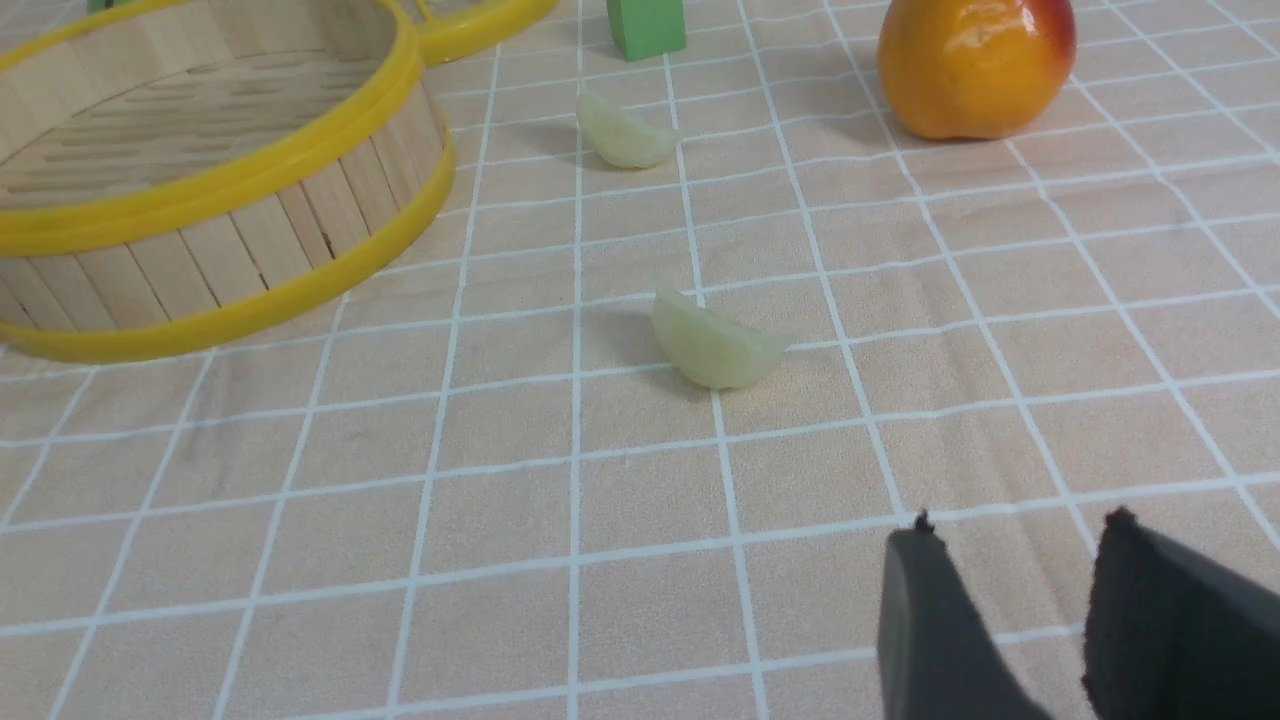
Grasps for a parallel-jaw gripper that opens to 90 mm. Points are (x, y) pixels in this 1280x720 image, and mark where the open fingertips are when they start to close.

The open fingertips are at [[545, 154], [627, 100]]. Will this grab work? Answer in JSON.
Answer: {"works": true}

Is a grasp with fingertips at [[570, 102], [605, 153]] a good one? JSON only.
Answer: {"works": false, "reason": "slips"}

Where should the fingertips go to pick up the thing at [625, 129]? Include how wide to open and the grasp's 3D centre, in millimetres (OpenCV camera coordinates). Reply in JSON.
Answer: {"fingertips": [[593, 170], [646, 112]], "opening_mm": 56, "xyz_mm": [-18, -113, 434]}

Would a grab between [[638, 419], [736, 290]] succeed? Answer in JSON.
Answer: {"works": true}

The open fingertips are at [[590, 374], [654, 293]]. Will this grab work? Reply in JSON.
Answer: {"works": false, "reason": "slips"}

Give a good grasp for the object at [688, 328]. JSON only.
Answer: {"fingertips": [[667, 397], [727, 311]]}

